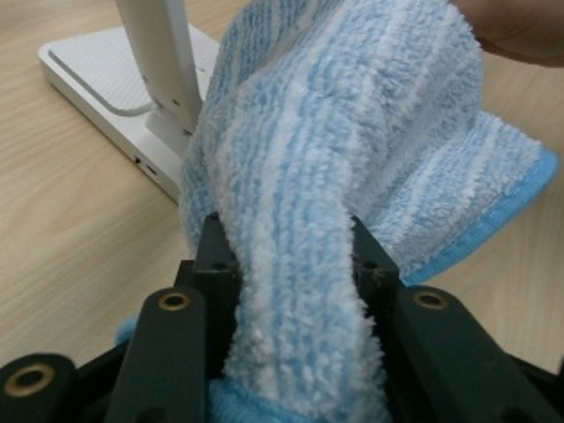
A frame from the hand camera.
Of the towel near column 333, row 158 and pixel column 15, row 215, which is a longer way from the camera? Pixel column 15, row 215
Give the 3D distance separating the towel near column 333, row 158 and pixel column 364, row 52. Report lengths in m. 0.03 metres
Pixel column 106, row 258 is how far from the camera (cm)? 18 centimetres
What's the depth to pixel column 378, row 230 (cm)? 11 centimetres
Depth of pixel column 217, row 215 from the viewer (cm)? 10 centimetres
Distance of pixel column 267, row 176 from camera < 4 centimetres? Nope
